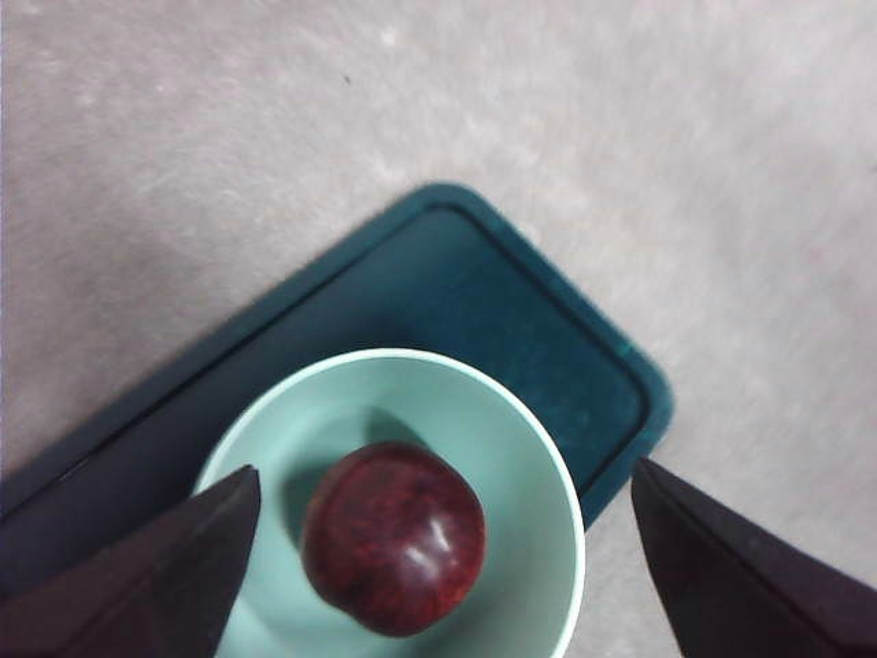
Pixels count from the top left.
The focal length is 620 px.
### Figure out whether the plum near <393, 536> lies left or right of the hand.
In this image, the plum near <393, 536> sits on the gripper's left.

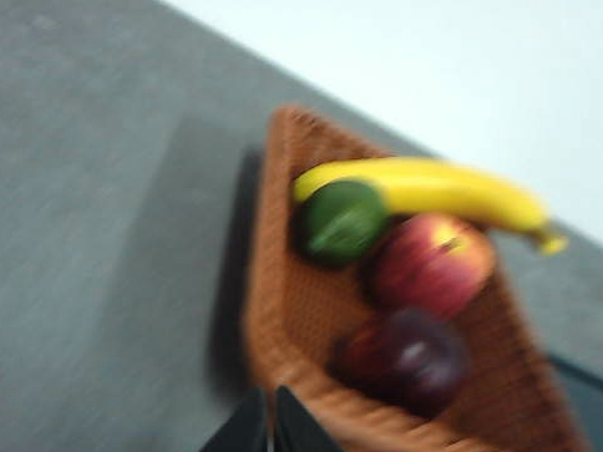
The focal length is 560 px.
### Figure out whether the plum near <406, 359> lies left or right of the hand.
In this image, the plum near <406, 359> sits on the gripper's right.

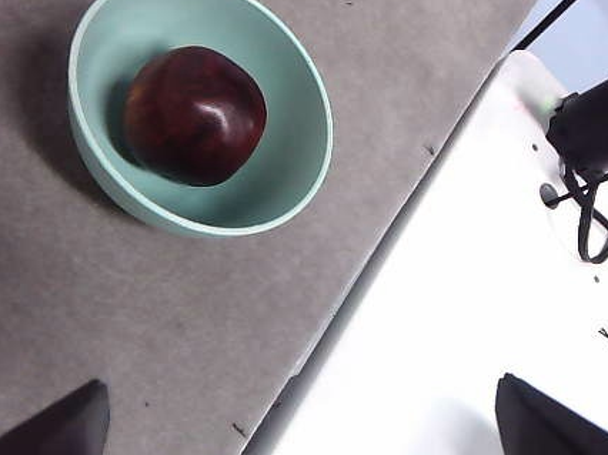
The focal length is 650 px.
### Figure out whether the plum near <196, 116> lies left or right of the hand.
In this image, the plum near <196, 116> sits on the gripper's left.

